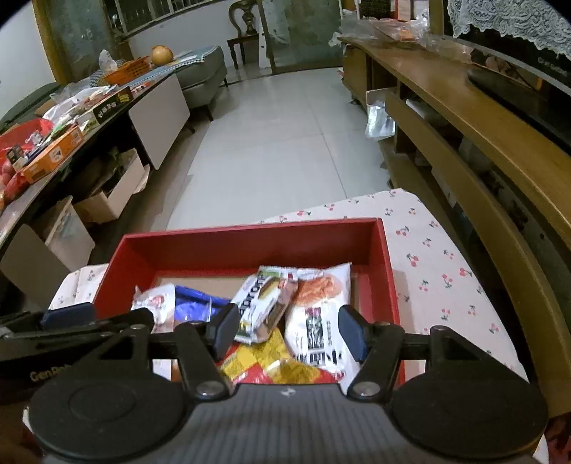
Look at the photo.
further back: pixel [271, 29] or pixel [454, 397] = pixel [271, 29]
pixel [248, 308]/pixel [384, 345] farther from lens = pixel [248, 308]
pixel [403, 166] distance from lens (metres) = 0.638
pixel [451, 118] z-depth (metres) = 0.279
